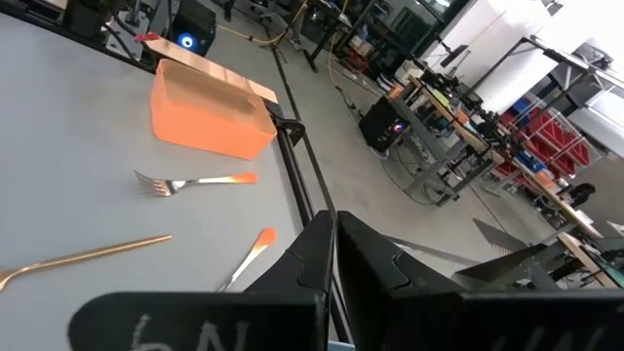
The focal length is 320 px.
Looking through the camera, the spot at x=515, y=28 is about 13 feet away.
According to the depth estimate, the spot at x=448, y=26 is 16 feet from the camera.
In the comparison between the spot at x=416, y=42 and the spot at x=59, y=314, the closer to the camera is the spot at x=59, y=314.
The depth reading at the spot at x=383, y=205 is 9 feet.
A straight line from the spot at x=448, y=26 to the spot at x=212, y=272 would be 18 feet long.
